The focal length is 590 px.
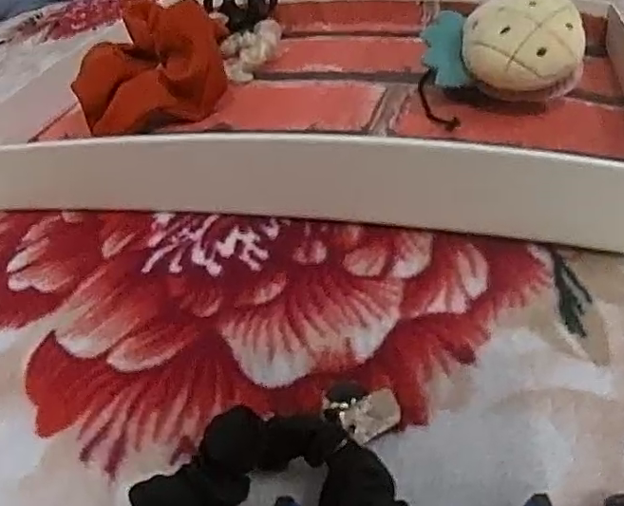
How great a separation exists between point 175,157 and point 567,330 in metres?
0.145

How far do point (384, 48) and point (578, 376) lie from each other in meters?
0.262

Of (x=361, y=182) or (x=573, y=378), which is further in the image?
(x=361, y=182)

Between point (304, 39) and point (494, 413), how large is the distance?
30.9 cm

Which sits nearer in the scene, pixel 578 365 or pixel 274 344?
pixel 578 365

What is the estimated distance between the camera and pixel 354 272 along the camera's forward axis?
0.626 ft

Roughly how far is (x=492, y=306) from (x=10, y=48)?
2.066 ft

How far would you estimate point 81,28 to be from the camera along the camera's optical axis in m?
0.576

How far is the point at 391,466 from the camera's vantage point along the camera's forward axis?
0.131 meters

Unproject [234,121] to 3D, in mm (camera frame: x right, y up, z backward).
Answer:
(-39, 66, -284)

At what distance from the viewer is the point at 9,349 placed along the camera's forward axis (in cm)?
18.4

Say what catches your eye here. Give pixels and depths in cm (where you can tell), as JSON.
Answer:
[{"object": "red scrunchie", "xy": [152, 75], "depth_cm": 27.8}, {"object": "pineapple-shaped plush tie", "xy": [527, 42]}, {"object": "white tray", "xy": [313, 198], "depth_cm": 20.3}, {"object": "black scrunchie", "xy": [237, 455], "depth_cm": 12.5}, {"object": "silver charm", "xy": [368, 412], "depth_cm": 13.4}]

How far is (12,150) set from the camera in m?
0.228

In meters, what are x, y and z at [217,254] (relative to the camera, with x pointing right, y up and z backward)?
(-0.033, 0.000, -0.207)

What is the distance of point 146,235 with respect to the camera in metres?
0.223

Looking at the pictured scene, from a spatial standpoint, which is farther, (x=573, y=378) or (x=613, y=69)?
(x=613, y=69)

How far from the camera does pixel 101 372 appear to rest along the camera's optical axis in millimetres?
169

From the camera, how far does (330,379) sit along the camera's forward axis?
0.155m
